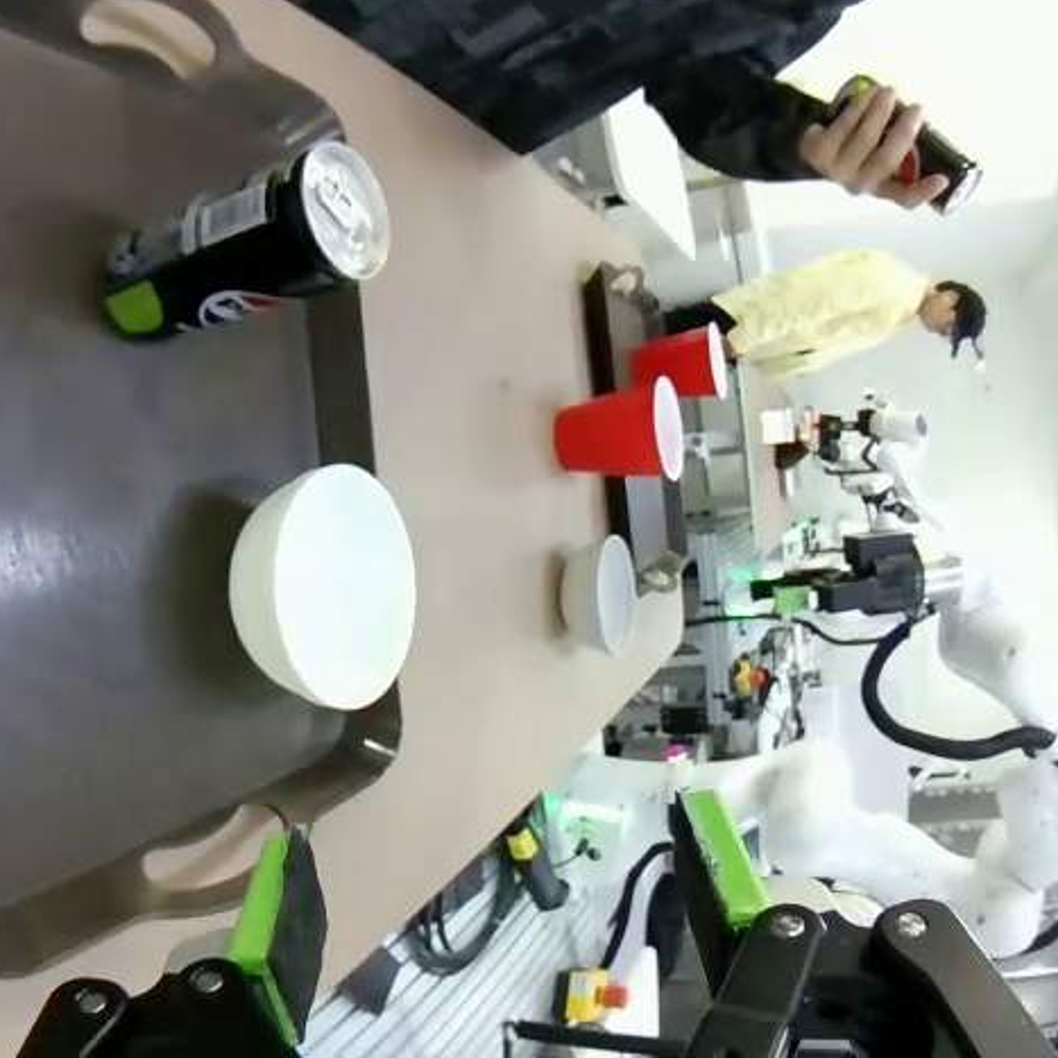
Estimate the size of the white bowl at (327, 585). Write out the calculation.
Real span ≈ 10.7 cm
Opposite edges: (322, 467), (322, 705)
Span in the image = 705 − 467 = 238 px
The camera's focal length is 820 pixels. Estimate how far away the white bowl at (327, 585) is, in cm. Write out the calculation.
Distance from the camera = focal length × real span / span in the image = 820 × 10.7 / 238 = 36.9 cm
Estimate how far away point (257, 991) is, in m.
0.097
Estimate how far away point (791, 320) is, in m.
2.411
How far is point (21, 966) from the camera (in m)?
0.250
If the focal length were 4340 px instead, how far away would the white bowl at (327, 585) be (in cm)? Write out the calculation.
Distance from the camera = focal length × real span / span in the image = 4340 × 10.7 / 238 = 195.1 cm
